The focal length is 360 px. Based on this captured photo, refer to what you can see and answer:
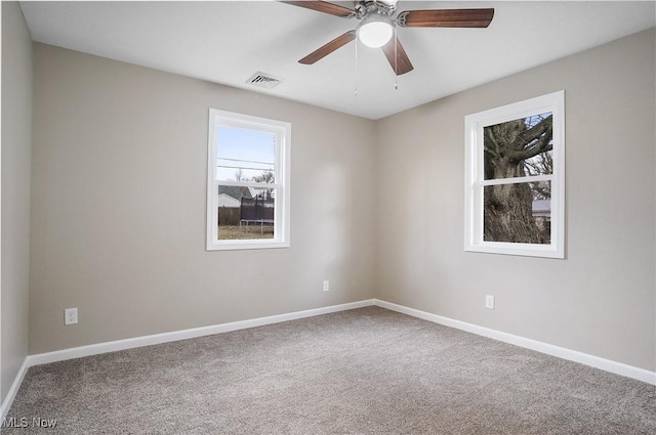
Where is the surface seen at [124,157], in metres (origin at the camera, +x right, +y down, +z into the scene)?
(-1.73, -0.51, 3.04)

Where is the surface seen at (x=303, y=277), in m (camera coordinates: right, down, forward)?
(-0.28, 0.69, 4.10)

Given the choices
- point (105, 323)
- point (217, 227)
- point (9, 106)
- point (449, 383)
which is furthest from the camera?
point (217, 227)

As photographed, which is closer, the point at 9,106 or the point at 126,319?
the point at 9,106

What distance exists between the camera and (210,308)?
347cm

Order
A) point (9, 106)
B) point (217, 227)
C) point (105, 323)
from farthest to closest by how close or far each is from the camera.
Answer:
point (217, 227), point (105, 323), point (9, 106)

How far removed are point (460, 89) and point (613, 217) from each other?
1.80 meters

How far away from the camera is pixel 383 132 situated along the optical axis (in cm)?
466

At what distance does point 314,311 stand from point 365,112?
2.50 meters

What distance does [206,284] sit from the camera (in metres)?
3.45

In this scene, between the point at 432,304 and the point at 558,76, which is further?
the point at 432,304

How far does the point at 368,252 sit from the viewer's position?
4676mm

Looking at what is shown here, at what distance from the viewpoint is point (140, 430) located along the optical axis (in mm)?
1881

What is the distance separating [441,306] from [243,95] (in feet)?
10.1

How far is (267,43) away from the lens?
8.95 ft

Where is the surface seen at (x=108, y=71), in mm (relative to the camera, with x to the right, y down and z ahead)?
(-1828, -1219, 2971)

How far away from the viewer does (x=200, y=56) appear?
2.94 metres

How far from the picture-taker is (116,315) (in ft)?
9.81

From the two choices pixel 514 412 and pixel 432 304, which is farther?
pixel 432 304

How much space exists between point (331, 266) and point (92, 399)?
266cm

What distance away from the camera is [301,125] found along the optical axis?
4094mm

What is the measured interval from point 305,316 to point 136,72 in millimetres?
2944

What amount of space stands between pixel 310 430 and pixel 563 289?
7.67 feet
